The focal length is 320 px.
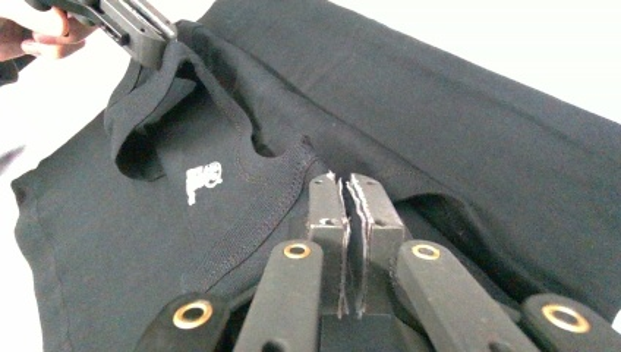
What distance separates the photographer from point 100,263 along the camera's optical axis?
0.218 metres

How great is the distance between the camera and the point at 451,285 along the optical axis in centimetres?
6.1

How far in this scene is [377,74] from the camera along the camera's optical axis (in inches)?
8.02

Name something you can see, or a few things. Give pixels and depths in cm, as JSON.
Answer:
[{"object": "ribbed hem", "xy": [271, 198], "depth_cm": 17.4}]

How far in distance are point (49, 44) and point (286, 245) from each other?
9.62 inches

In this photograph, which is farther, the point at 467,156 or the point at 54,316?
the point at 54,316

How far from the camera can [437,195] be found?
5.11 inches

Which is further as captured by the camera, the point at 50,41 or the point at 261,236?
the point at 50,41

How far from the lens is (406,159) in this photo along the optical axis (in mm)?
169

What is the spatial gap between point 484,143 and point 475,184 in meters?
0.023

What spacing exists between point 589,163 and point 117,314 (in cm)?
26.5

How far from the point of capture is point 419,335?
61mm

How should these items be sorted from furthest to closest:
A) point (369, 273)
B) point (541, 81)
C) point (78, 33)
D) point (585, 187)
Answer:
point (78, 33)
point (541, 81)
point (585, 187)
point (369, 273)

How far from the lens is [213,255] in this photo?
0.593ft

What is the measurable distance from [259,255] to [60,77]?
0.390 metres

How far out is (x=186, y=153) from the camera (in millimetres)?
228

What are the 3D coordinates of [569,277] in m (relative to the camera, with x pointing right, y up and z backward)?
(0.102, -0.040, -0.124)

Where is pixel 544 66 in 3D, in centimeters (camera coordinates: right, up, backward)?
(12.9, 6.0, -17.4)
